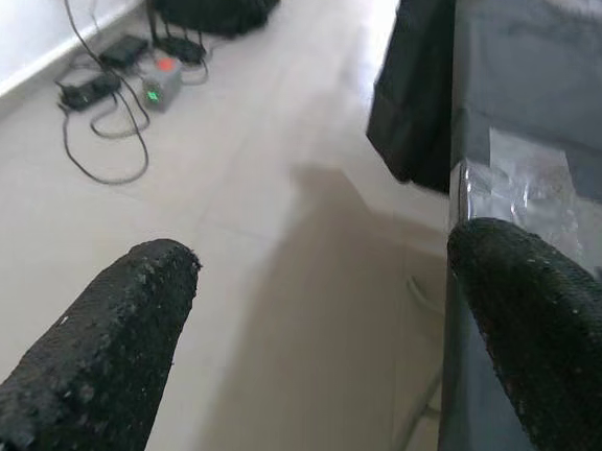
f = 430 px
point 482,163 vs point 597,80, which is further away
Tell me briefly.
I think point 597,80.
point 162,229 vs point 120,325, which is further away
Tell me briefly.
I think point 162,229.
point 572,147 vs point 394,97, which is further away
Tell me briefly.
I think point 394,97.
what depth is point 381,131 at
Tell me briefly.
I'd estimate 100.8 centimeters.
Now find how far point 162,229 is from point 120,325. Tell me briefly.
approx 100.5 centimeters
